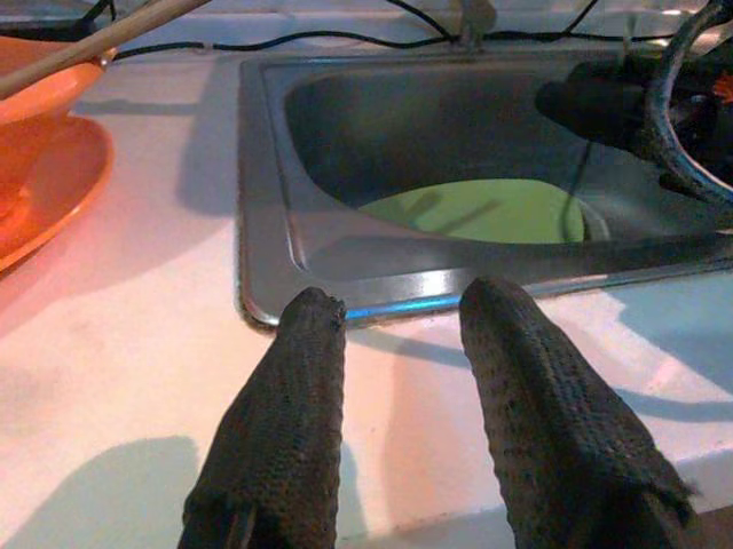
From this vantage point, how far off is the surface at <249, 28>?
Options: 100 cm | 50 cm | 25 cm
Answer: 50 cm
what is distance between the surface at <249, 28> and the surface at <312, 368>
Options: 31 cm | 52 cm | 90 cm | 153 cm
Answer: 52 cm
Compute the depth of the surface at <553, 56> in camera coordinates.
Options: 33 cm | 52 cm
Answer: 52 cm
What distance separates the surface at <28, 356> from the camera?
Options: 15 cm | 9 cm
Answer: 15 cm
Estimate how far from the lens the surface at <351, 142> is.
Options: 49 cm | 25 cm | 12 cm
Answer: 49 cm
